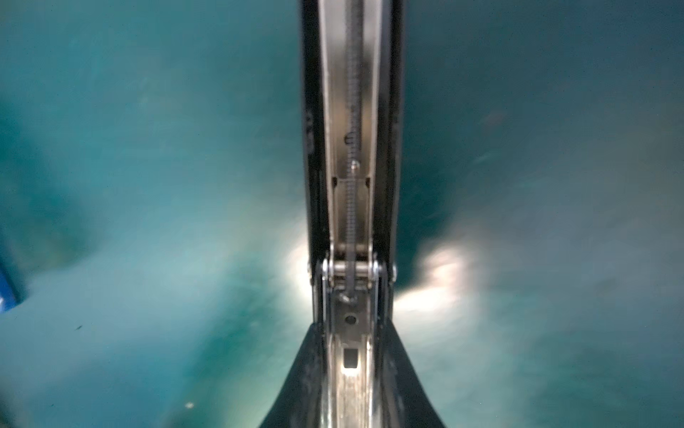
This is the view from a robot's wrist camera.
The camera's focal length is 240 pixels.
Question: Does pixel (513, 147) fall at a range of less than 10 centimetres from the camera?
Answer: Yes

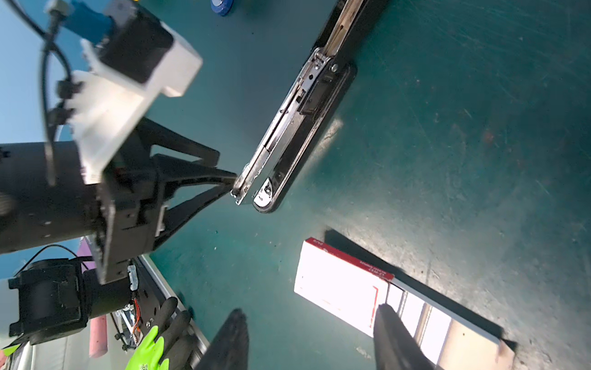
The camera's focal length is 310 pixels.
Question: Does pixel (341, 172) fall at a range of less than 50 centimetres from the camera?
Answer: Yes

